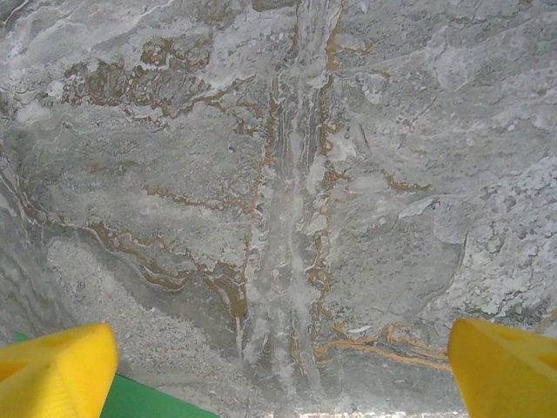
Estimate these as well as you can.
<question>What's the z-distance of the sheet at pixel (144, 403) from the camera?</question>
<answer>About 0.208 m</answer>
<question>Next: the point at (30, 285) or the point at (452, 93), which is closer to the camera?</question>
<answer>The point at (452, 93)</answer>
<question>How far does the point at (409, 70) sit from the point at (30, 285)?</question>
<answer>About 0.290 m</answer>
